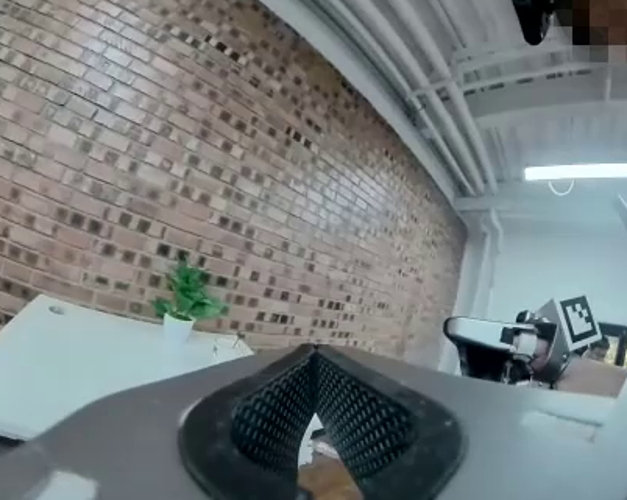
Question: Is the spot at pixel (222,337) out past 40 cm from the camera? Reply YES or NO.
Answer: YES

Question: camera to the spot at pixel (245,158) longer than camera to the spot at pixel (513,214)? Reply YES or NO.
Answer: NO

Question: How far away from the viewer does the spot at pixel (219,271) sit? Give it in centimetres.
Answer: 94 cm

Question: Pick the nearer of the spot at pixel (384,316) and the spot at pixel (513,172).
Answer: the spot at pixel (384,316)

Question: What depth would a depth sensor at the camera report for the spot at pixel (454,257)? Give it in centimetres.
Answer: 272 cm

